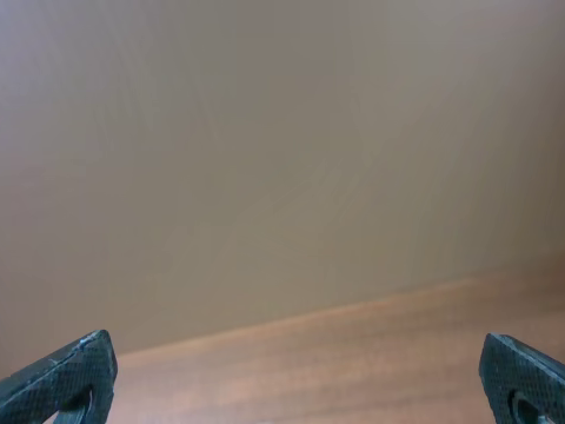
which of the surface at (x=523, y=251) and the surface at (x=157, y=270) does the camera see from farther away
(1) the surface at (x=523, y=251)
(2) the surface at (x=157, y=270)
Answer: 2
Would the surface at (x=498, y=262) be more than 500 millimeters from the camera in this shot?
(1) No
(2) Yes
Answer: 2
Between the surface at (x=469, y=342) and the surface at (x=558, y=375), which is at greater depth?
(1) the surface at (x=558, y=375)
(2) the surface at (x=469, y=342)
Answer: 2
Order the surface at (x=128, y=355) and the surface at (x=252, y=130) by distance to the camera: which is closest?
(1) the surface at (x=252, y=130)
(2) the surface at (x=128, y=355)
Answer: 1
